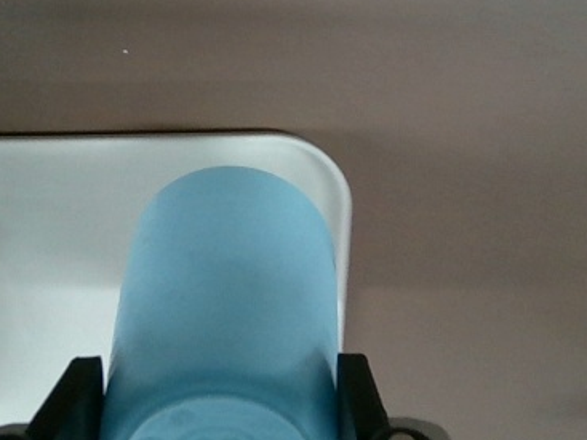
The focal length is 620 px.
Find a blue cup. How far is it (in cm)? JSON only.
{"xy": [219, 397], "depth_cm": 12.7}
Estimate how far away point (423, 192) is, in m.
0.281
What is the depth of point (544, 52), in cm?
25.8
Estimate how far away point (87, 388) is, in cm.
14.2
